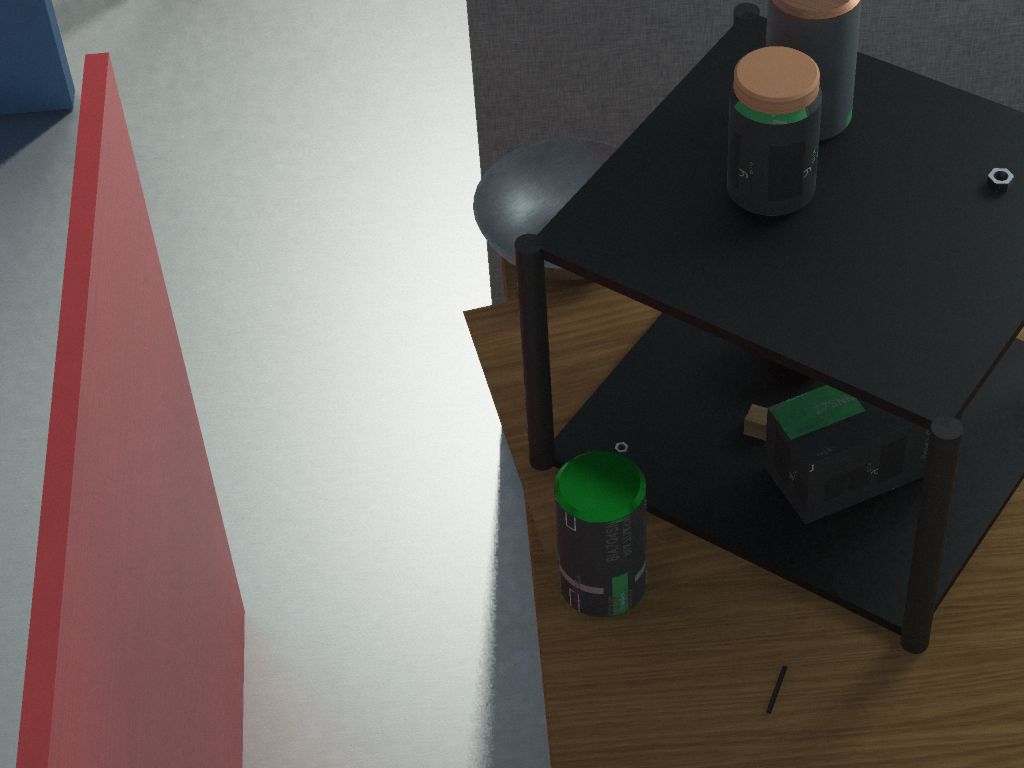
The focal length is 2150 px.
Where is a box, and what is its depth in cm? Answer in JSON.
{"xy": [839, 451], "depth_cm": 159.6}
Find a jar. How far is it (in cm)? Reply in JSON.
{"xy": [774, 131], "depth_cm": 147.1}
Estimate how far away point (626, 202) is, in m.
1.556
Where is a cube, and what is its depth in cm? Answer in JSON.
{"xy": [756, 422], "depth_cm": 168.9}
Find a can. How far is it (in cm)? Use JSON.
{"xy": [601, 533], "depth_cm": 152.6}
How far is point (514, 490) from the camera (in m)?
2.487
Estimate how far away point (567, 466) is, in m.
1.547
